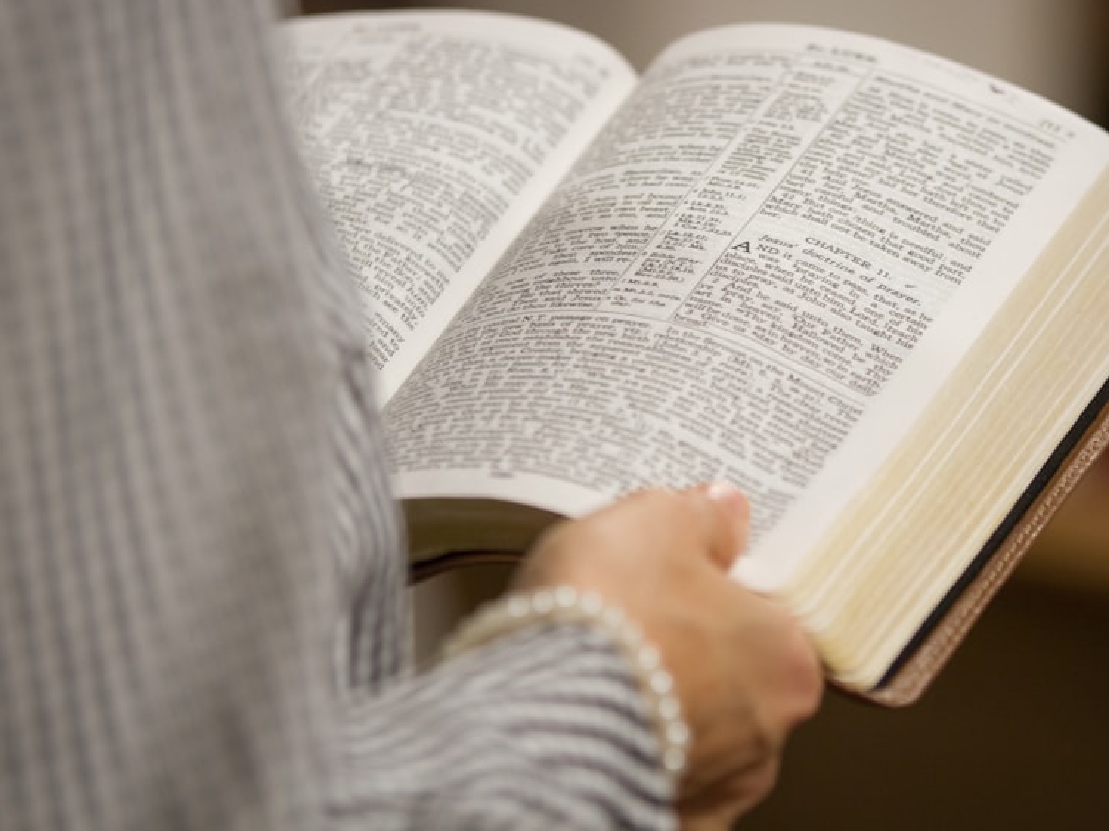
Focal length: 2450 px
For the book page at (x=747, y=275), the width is 0.132 m.
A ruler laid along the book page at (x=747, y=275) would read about 0.221 m.
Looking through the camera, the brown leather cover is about 0.727 m away.
